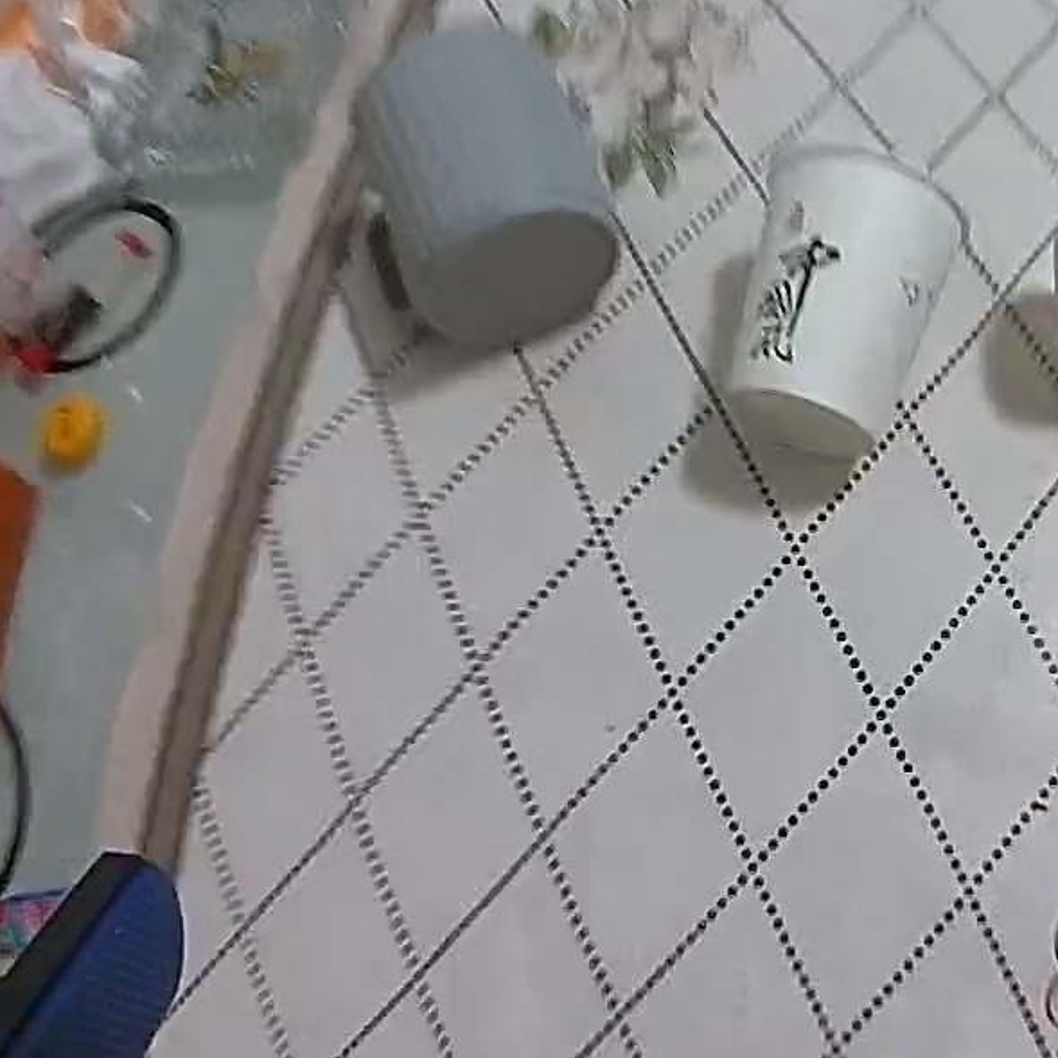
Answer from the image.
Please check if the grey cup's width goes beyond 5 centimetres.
yes
